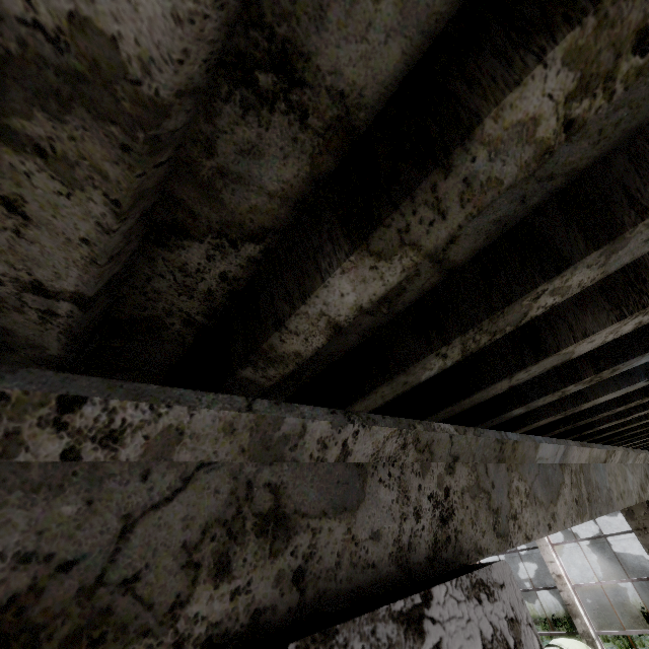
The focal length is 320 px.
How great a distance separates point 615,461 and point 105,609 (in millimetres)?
3386

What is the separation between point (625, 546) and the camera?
44.1 ft

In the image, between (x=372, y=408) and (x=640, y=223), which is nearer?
(x=640, y=223)

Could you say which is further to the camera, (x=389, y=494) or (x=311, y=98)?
(x=389, y=494)

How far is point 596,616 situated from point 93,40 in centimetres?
2158

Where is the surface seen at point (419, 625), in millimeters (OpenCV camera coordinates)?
(202, 641, 692)

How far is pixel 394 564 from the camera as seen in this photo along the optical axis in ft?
2.87

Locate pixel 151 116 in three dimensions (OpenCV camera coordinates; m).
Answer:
(-0.21, -0.25, 0.39)

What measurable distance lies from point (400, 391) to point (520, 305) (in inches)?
21.0

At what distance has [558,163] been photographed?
0.75 meters

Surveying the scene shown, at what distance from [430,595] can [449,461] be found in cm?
46

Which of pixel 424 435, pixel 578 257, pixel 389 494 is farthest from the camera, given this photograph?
pixel 424 435

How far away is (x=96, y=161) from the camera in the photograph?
0.42 metres

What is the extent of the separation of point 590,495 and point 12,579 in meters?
2.71

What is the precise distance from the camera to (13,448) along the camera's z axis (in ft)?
1.51

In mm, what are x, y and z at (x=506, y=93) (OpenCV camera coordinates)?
(254, -322, 453)

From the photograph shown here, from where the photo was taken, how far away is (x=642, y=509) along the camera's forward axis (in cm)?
660

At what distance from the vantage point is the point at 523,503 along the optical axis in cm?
143

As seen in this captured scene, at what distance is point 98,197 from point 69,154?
0.20ft

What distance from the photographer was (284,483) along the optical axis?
0.72 m

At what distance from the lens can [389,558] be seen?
869 millimetres

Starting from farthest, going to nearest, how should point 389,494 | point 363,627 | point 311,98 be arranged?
point 389,494, point 363,627, point 311,98

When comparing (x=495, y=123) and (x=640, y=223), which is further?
(x=640, y=223)
